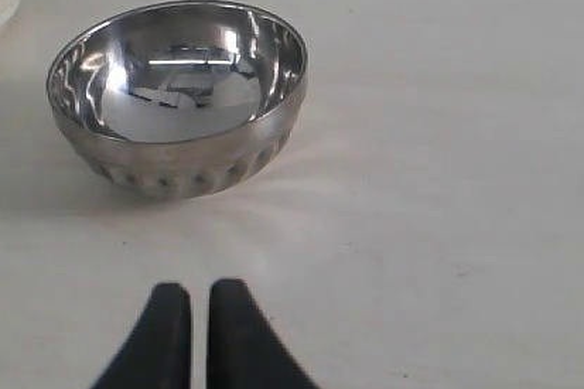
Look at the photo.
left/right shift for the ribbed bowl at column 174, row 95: left by 1.1 cm
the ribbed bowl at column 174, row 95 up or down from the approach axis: down
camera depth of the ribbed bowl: 38.3 cm
